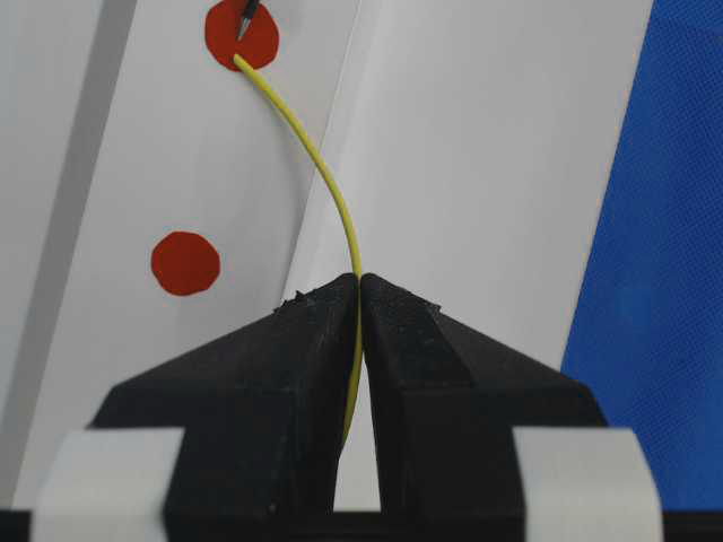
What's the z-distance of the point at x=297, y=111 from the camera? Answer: Approximately 18.1 cm.
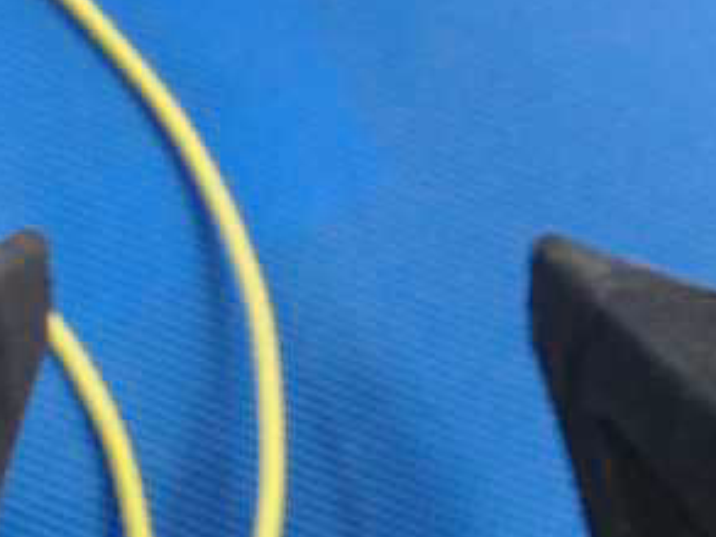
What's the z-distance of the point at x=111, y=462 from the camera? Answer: Approximately 17.6 cm.
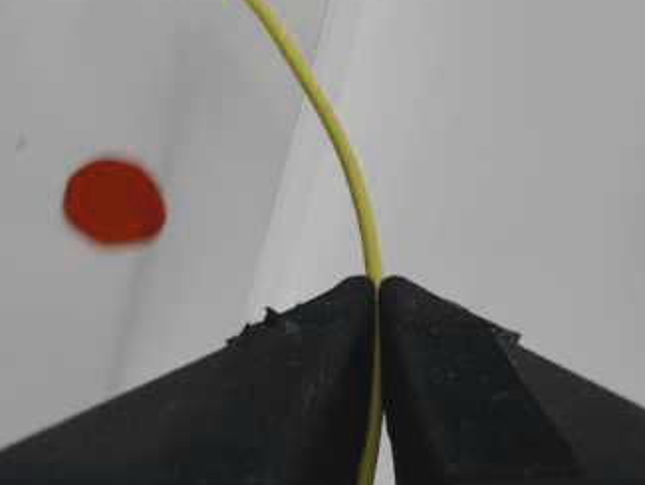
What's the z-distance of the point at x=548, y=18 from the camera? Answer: Approximately 22.9 cm.
